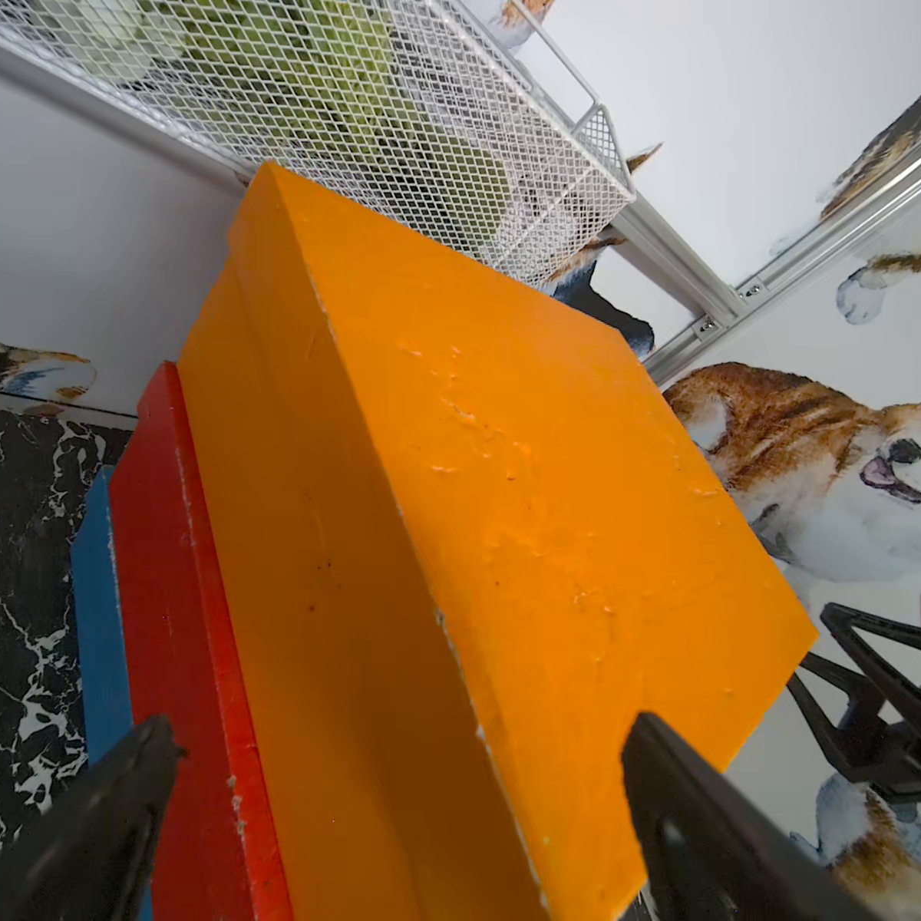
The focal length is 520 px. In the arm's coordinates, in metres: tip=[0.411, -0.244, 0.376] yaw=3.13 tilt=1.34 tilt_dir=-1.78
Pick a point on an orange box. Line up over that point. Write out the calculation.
Orange box: pixel (500, 573)
Spot straight below the gripper: (373, 755)
Gap right in the picture ≈ 0.040 m
Gap up in the picture ≈ 0.053 m
Picture right, in the arm's axes = (cos(yaw), sin(yaw)) = (cos(3.13), sin(3.13)) = (-1.000, 0.012)
Picture up, in the arm's axes = (-sin(yaw), cos(yaw)) = (-0.012, -1.000)
Move = gap right × picture right + gap up × picture up = 0.040 × (-1.000, 0.012) + 0.053 × (-0.012, -1.000) = (-0.041, -0.053) m
Goal = tip + move = (0.411, -0.244) + (-0.041, -0.053) = (0.370, -0.297) m
Length of the move = √((-0.041)² + (-0.053)²) = 0.067 m
Lined up before the move (within 0.02 m)? 0.067 ≥ 0.02, so no
